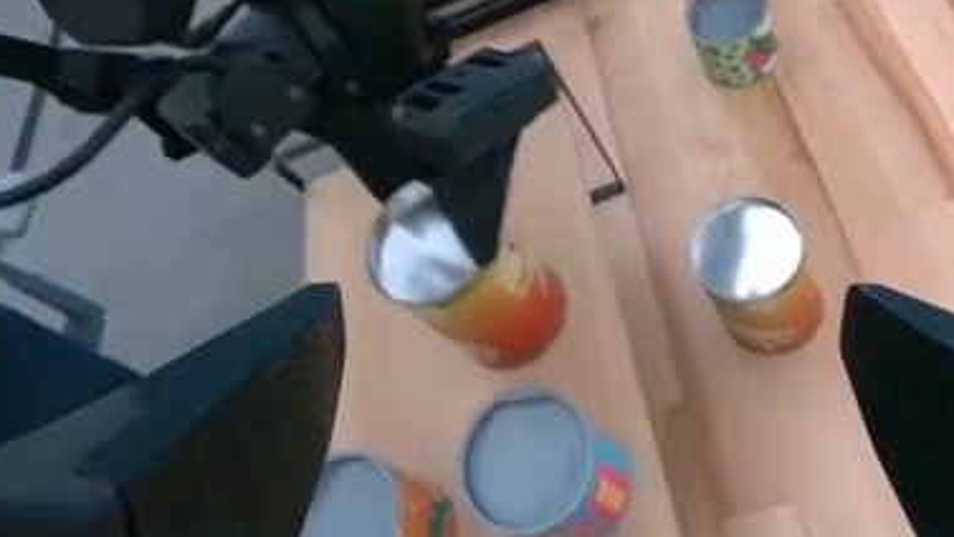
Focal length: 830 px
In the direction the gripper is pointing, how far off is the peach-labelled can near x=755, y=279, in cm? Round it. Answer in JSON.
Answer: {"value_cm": 32}
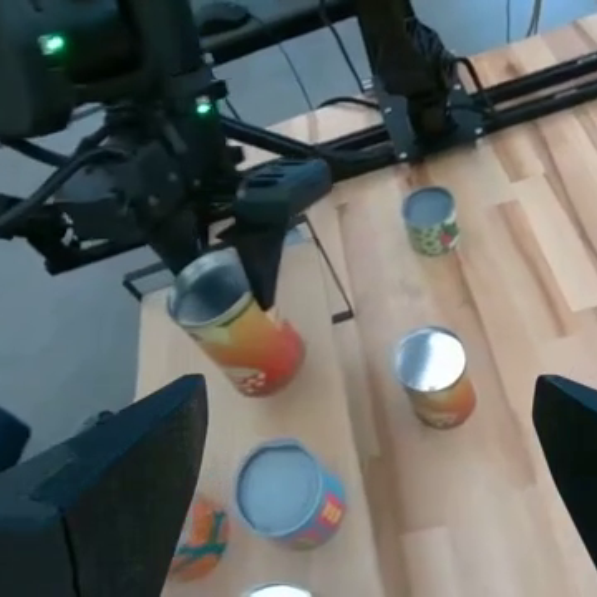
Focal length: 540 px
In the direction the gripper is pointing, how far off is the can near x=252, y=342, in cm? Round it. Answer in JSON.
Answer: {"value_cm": 25}
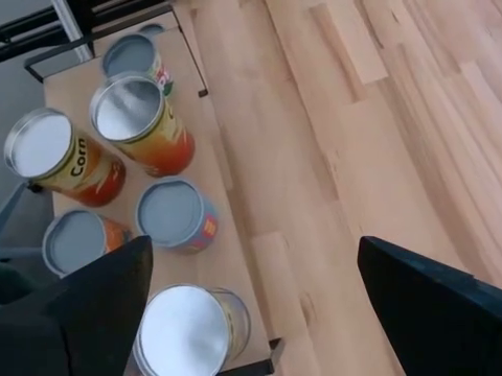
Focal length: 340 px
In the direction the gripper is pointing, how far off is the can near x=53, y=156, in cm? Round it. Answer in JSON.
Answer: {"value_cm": 19}
